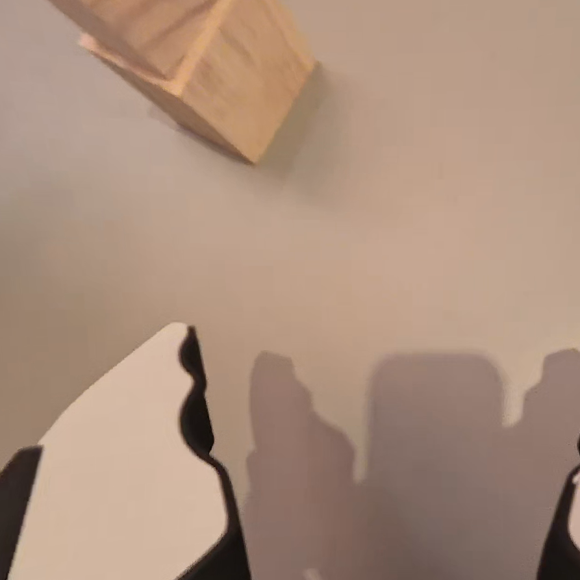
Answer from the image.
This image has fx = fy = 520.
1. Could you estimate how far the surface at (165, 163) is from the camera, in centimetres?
Its depth is about 25.8 cm.
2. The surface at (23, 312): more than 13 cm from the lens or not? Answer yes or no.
Yes
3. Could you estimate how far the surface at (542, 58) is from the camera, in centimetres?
Depth: 19.0 cm.
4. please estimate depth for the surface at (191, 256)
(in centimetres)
The depth is 24.1 cm.
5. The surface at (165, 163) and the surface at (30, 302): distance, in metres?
That's roughly 0.092 m.
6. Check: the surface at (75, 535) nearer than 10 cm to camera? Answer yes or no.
Yes
